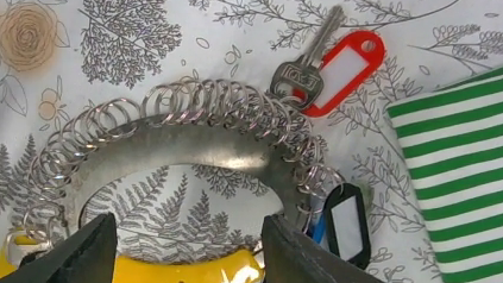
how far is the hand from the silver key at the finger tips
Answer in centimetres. 11 cm
